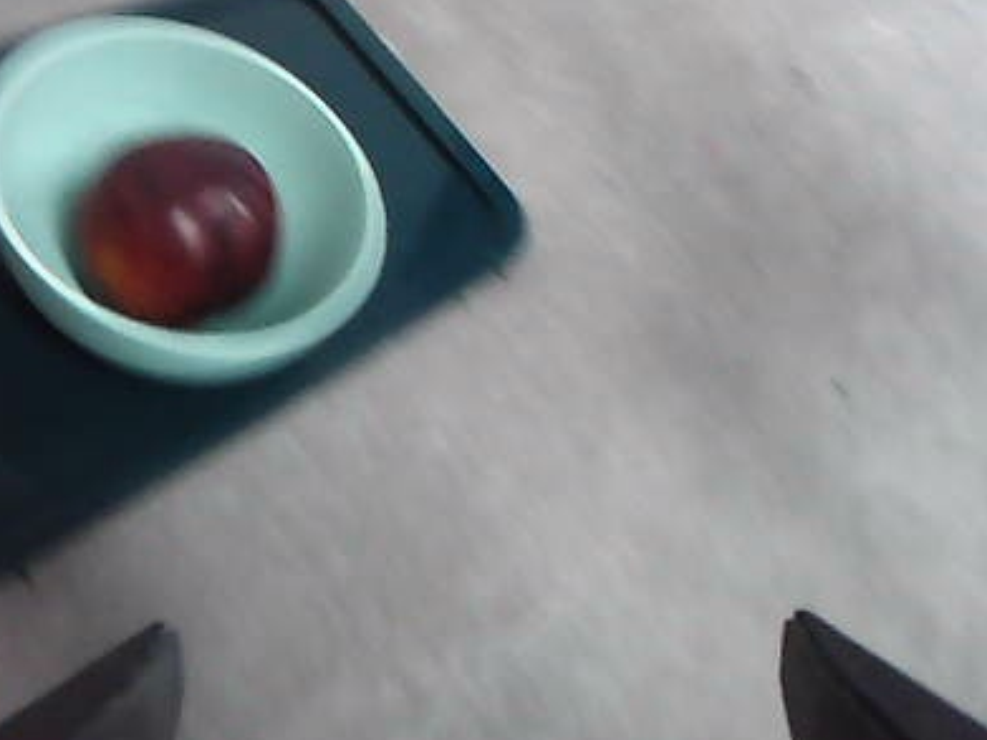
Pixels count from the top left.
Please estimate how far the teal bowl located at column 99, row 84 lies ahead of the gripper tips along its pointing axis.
Approx. 285 mm.
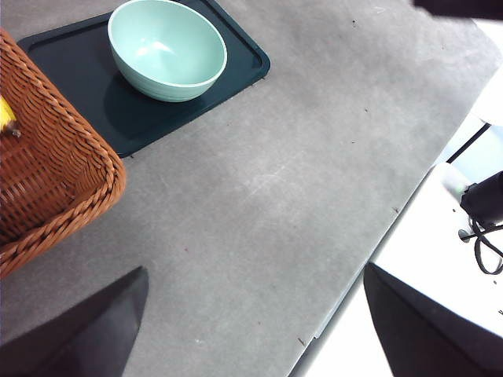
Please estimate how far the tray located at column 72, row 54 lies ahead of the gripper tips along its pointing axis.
Approx. 309 mm.
